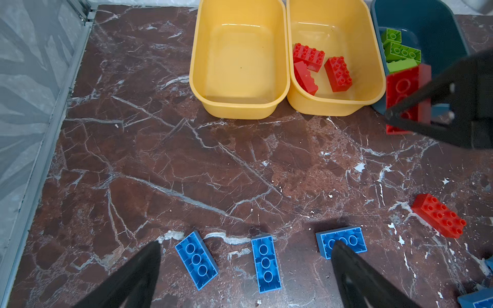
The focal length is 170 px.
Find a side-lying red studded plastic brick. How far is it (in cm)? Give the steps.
Position in the image: (336, 67)
Endpoints: (332, 57), (344, 90)
Size in pixels = √((344 − 332)² + (90 − 57)²) = 35 px
Real size ≈ 6.8 cm
Distance = focal length × real size / size in pixels = 170 × 6.8 / 35 = 33.0 cm
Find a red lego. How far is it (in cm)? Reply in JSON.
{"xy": [444, 219], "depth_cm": 27.8}
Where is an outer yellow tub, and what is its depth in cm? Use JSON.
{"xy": [240, 64], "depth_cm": 36.2}
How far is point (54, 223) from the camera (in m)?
0.27
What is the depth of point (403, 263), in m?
0.27
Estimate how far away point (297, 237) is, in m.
0.28
